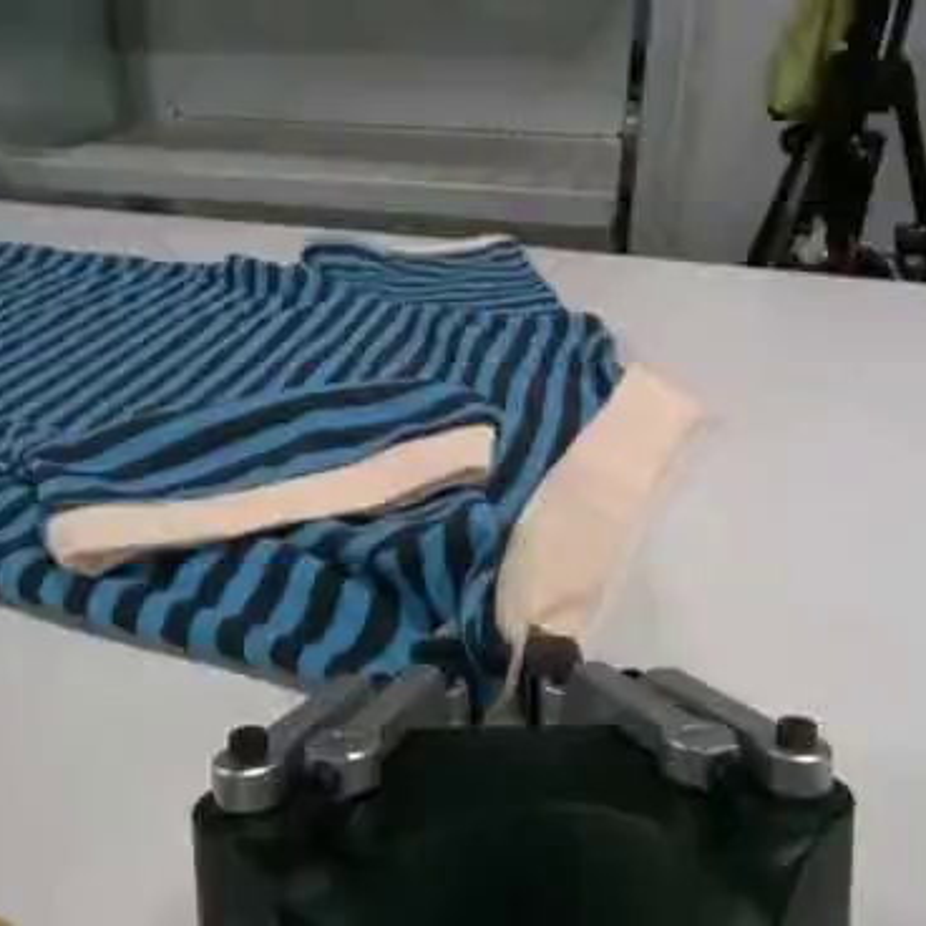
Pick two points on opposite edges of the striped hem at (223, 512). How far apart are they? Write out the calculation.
Real size ≈ 15.5 cm
Edges: (50, 549), (490, 456)
Apparent size = √((490 − 50)² + (549 − 456)²) = 450 px
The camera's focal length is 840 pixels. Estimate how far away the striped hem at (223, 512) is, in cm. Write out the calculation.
Depth = focal length × real size / apparent size = 840 × 15.5 / 450 = 28.9 cm
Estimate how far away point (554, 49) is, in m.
1.257
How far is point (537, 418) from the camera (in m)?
0.360
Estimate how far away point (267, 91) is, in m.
1.416
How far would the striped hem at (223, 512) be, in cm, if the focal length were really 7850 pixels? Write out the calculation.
Depth = focal length × real size / apparent size = 7850 × 15.5 / 450 = 270.4 cm
